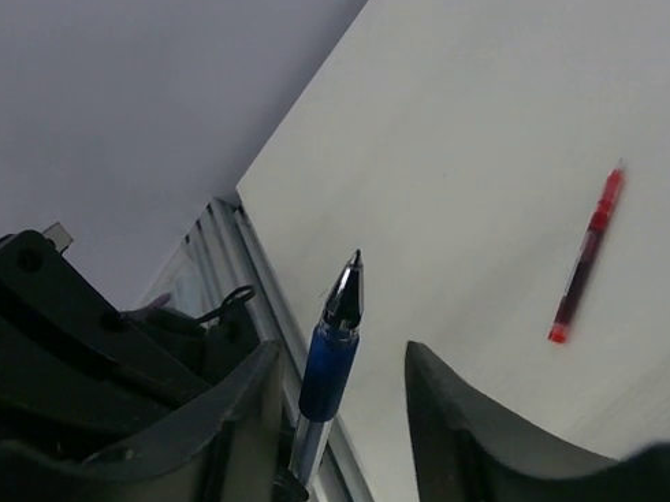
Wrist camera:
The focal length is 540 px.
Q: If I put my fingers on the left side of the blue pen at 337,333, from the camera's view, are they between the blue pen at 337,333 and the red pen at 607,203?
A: No.
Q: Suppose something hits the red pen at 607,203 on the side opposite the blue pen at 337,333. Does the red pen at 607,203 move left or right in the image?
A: Left.
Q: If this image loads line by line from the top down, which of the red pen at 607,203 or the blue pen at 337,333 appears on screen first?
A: The red pen.
